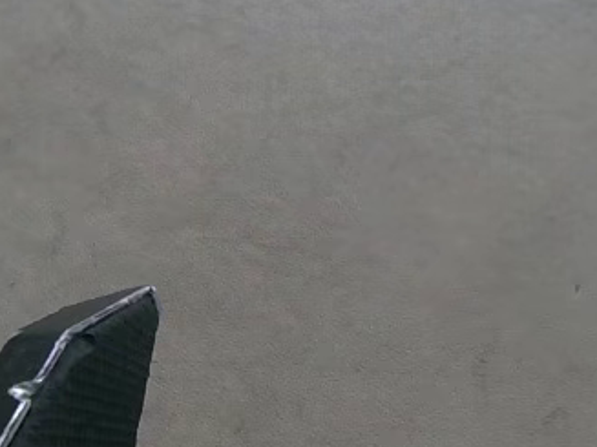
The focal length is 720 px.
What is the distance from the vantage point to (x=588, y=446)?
0.12m

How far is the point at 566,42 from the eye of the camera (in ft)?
0.55

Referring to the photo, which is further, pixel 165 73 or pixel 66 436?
pixel 165 73

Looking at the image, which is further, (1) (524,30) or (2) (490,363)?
(1) (524,30)

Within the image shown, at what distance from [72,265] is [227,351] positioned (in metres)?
0.03

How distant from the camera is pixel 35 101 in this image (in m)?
0.15

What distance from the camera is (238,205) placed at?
144 mm

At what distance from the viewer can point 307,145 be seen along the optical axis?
15.2 centimetres

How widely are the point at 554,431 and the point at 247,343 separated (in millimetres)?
57

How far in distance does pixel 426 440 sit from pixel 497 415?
0.01 metres

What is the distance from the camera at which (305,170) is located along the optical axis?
149 millimetres

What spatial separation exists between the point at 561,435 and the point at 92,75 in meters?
0.12

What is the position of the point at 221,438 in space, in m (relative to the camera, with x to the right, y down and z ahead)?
(-0.013, 0.036, 0.122)

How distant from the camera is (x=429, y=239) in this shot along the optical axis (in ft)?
0.47

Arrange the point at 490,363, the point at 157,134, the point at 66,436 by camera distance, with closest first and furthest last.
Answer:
the point at 66,436 < the point at 490,363 < the point at 157,134

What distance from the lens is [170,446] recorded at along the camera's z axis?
0.12 metres

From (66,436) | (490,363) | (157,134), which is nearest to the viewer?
(66,436)

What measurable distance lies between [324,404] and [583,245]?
0.06 metres

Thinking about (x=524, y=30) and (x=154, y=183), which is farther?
(x=524, y=30)

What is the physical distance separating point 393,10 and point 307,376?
93 millimetres

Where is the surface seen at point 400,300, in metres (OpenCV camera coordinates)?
(0.020, 0.015, 0.136)

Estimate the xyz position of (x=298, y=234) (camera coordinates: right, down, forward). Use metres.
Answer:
(0.000, 0.002, 0.142)

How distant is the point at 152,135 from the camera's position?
0.498 feet
